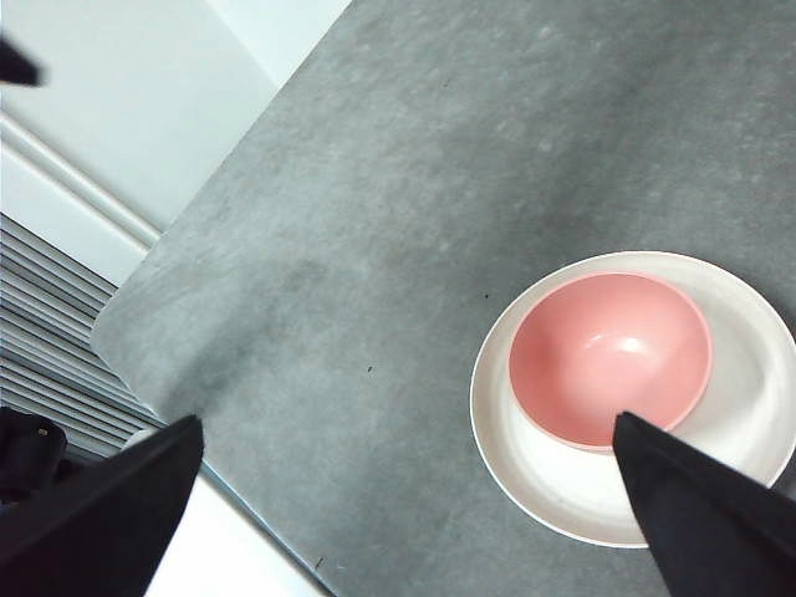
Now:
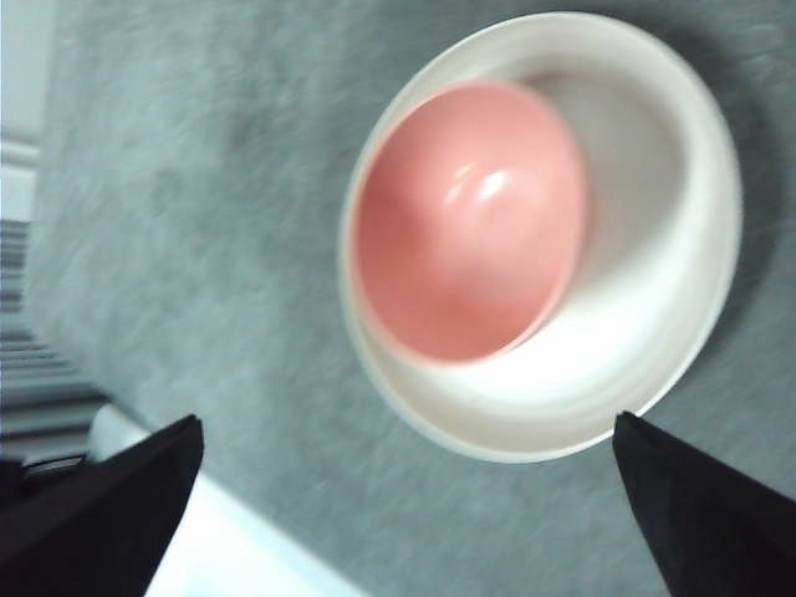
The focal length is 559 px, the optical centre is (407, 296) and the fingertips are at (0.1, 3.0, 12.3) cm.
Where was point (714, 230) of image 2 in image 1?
[784, 420]
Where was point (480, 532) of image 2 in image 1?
out of view
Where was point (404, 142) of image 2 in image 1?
[569, 296]
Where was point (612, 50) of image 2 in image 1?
[724, 291]
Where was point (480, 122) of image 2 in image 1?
[632, 301]
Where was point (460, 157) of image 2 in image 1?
[602, 321]
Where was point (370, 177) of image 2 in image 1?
[536, 308]
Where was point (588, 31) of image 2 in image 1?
[711, 275]
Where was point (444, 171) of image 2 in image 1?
[586, 327]
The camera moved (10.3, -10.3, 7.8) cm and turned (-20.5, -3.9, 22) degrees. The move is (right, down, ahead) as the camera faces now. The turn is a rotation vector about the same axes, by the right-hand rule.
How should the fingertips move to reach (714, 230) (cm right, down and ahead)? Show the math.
Same point in image 1: (784, 420)
Lens distortion: small
Without the rotation = (784, 420) rotated by (20.5, 3.9, -22) degrees = (836, 52)
Parallax in y = 52 - 230 = -178 px
Pixels from centre = 52 - 296 = -244 px
Depth = (focal length * move down - pixels from centre * move ahead) / parallax = (559 * (-10.3) - (-244) * 7.8) / (-178) = (-5757.7 - (-1903.2)) / (-178) = -3854.5 / (-178) = 21.7 cm
Right of the camera = (x - centre x) * depth / focal length = (714 - 407) * 21.7 / 559 = 11.9 cm
Down from the camera = (y - centre y) * depth / focal length = (230 - 296) * 21.7 / 559 = -2.6 cm
Offset = (right, down, depth) - fingertips = (11.9, -2.6, 21.7) - (0.1, 3.0, 12.3) = (11.8, -5.6, 9.4) cm
Between the fingers? no
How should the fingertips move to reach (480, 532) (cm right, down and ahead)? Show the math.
Same point in image 1: out of view, so can't triangulate
Estimated depth ≈ 29.4 cm
Right of the camera = (x - centre x) * depth / focal length = (480 - 407) * 29.4 / 559 = 3.8 cm
Down from the camera = (y - centre y) * depth / focal length = (532 - 296) * 29.4 / 559 = 12.4 cm
Offset = (right, down, depth) - fingertips = (3.8, 12.4, 29.4) - (0.1, 3.0, 12.3) = (3.7, 9.4, 17.1) cm
Between the fingers? no
